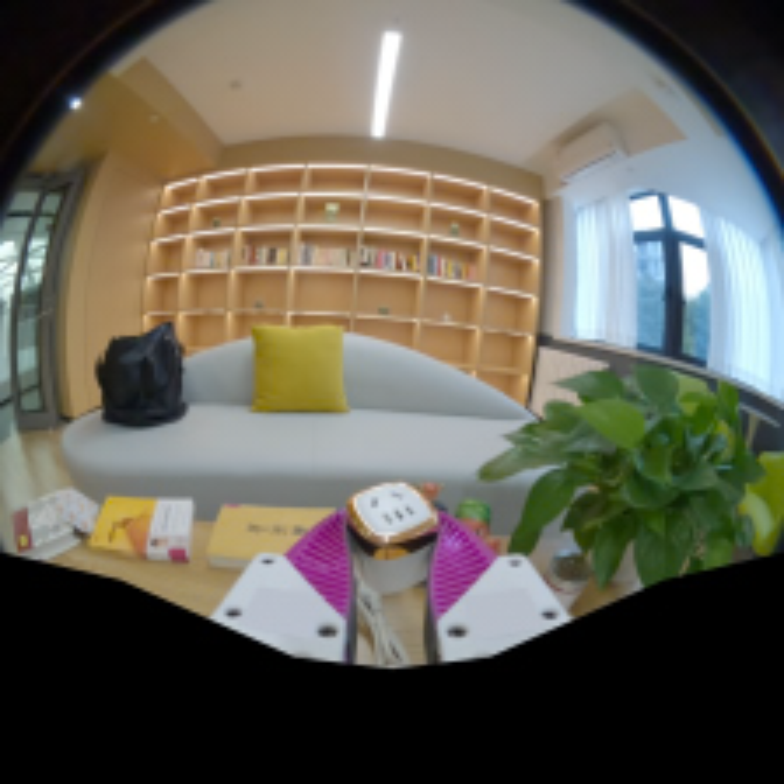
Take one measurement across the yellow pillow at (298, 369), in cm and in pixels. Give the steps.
Actual span ≈ 36.3 cm
Endpoints: (253, 369), (341, 369)
Span in the image = 341 - 253 = 88 px
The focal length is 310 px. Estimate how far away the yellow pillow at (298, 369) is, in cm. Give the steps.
Distance from the camera = focal length * actual span / span in the image = 310 * 36.3 / 88 = 127.9 cm
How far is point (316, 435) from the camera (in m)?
0.971
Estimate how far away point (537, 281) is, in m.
2.562
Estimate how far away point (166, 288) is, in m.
2.330
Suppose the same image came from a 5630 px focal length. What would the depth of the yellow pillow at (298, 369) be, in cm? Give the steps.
Distance from the camera = focal length * actual span / span in the image = 5630 * 36.3 / 88 = 2322.4 cm
